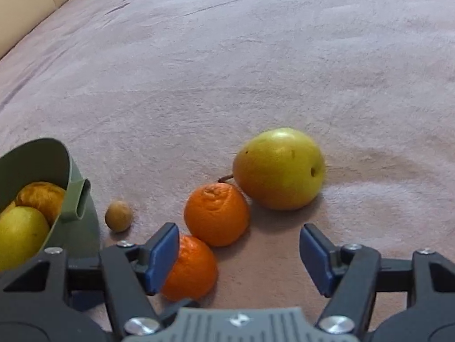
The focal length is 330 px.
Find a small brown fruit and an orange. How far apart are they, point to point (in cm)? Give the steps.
Small brown fruit: pixel (118, 216), depth ≈ 27.1 cm
Orange: pixel (217, 212), depth ≈ 22.5 cm
Gap in the image plane ≈ 9.1 cm
Depth gap = 27.1 - 22.5 = 4.6 cm
Total distance = sqrt(gap in the image plane^2 + depth gap^2) = sqrt(9.1^2 + 4.6^2) = 10.2 cm
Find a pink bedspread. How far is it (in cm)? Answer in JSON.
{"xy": [436, 53], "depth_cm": 32.9}
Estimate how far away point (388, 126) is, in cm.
27.3
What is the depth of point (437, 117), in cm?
26.2
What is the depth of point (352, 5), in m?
0.47
